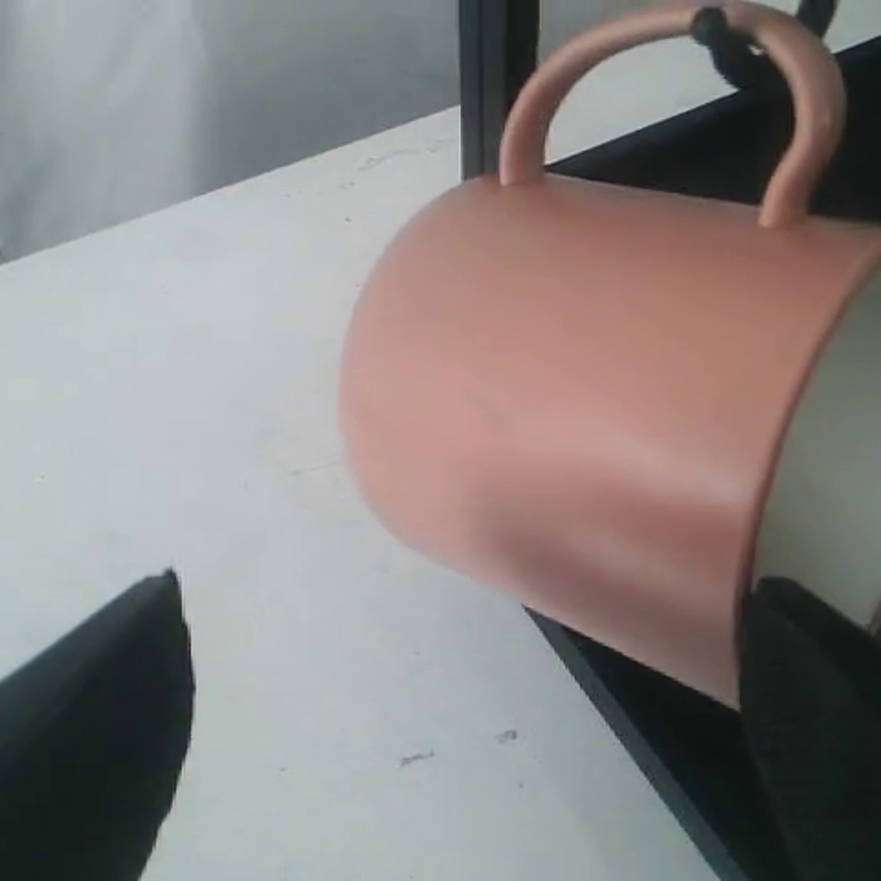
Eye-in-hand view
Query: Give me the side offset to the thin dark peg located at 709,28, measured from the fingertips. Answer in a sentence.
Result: Measured left/right from the fingertips, the thin dark peg located at 709,28 sits 1.5 inches to the right.
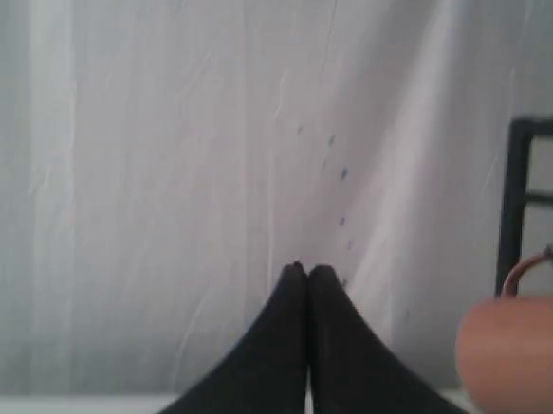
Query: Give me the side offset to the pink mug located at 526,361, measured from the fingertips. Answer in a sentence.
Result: Measured left/right from the fingertips, the pink mug located at 526,361 sits 5.8 inches to the right.
